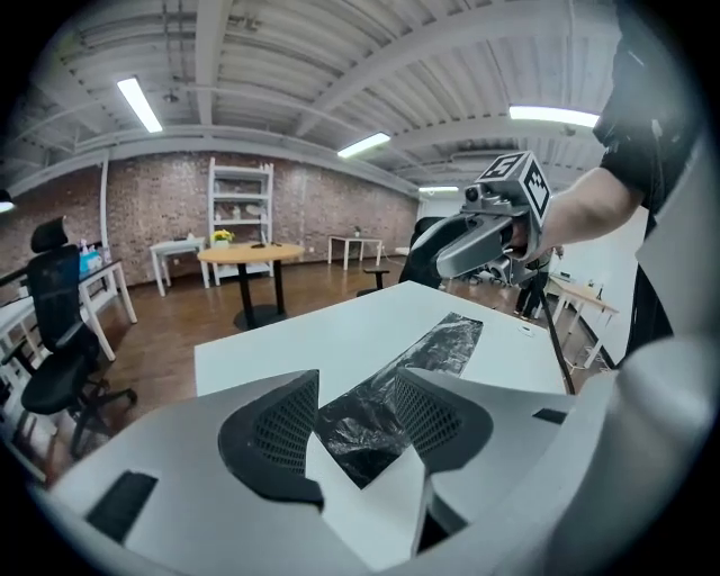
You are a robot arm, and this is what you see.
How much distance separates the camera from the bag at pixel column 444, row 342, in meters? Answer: 0.363
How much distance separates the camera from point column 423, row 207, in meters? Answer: 6.099
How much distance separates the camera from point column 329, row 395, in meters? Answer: 0.225
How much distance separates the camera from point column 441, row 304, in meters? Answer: 0.564
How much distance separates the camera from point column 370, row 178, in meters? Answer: 4.492
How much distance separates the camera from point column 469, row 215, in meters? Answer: 0.192
